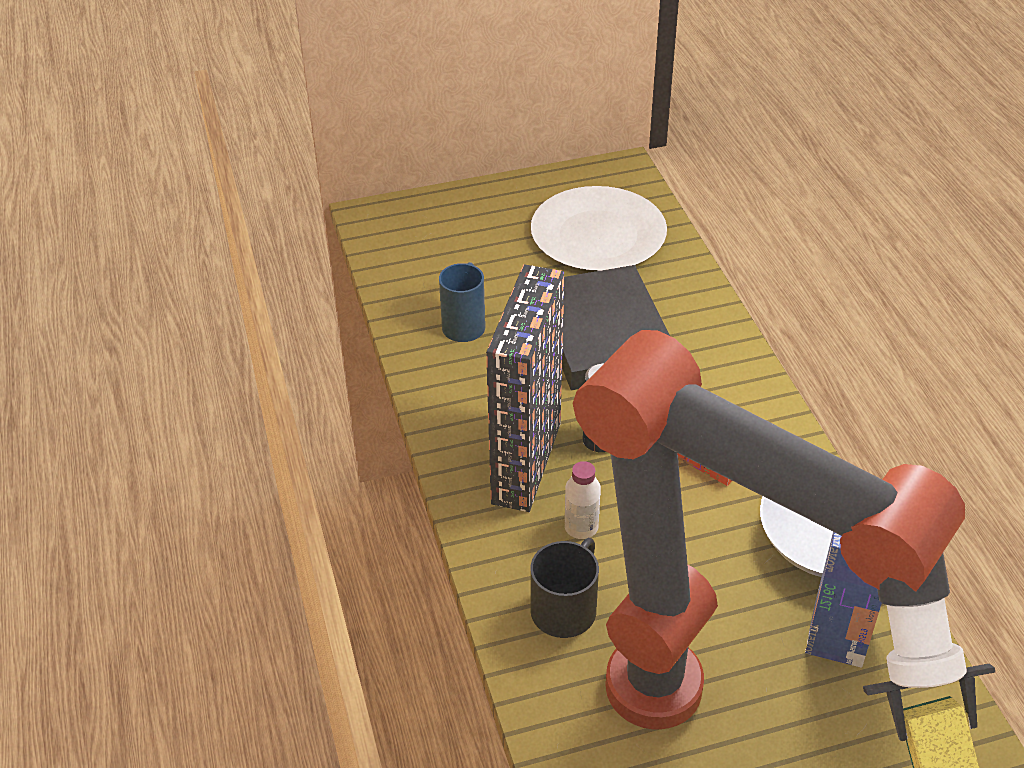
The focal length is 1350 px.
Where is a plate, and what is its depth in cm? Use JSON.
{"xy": [598, 228], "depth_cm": 230.0}
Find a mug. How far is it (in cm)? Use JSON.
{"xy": [564, 577], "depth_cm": 175.9}
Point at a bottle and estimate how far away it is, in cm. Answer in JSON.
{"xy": [582, 501], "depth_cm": 177.1}
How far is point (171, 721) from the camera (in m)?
2.470
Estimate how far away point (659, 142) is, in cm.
373.0
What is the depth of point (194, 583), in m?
2.693
